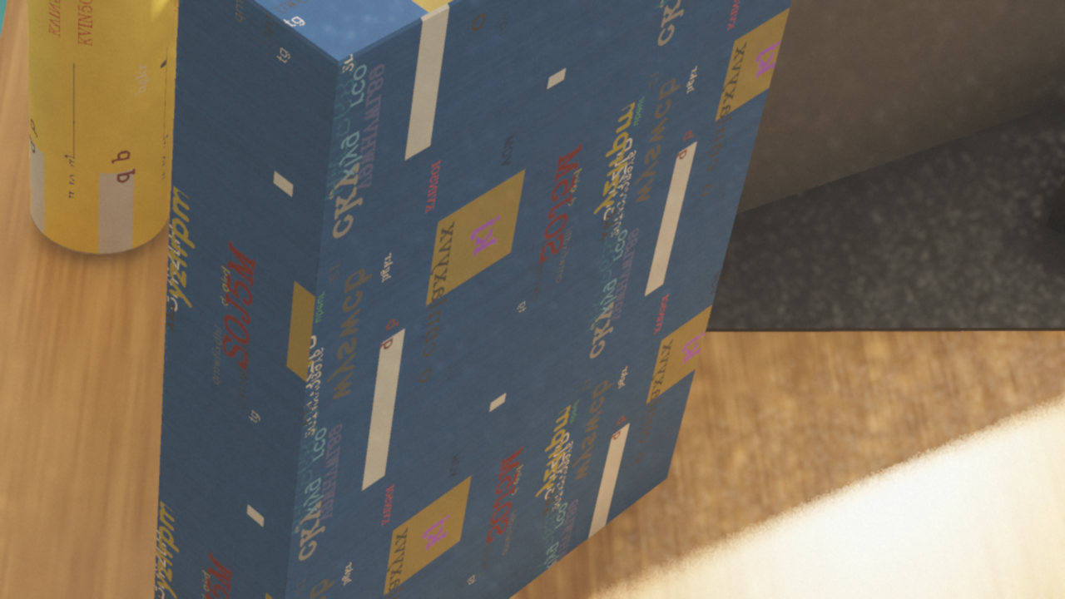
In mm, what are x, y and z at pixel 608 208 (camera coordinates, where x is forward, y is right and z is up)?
(706, 22, 27)

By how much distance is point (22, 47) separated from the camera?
99.6 cm

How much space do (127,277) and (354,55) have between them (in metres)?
0.371

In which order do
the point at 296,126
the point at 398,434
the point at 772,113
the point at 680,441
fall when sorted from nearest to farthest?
the point at 296,126, the point at 398,434, the point at 680,441, the point at 772,113

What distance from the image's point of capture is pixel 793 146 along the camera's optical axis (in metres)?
0.968

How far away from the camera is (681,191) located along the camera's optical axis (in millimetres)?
738

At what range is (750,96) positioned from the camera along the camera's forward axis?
737 mm

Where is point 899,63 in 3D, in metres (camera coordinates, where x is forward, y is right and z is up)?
(0.971, 0.149, 0.096)

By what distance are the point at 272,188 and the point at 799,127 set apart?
40.6 centimetres

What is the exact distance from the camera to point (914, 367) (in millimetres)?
930

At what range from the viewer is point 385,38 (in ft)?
1.848

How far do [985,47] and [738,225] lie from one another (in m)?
0.132

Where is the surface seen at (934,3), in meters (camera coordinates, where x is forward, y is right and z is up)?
(0.957, 0.161, 0.118)

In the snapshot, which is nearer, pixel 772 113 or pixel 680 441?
pixel 680 441

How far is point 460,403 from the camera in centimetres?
70.4

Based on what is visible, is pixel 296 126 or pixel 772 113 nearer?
pixel 296 126

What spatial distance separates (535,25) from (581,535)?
272 mm

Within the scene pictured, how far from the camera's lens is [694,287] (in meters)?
0.788

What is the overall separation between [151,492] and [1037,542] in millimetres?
320

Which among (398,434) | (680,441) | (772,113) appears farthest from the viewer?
(772,113)

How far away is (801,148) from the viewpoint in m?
0.973

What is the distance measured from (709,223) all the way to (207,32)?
0.232 meters
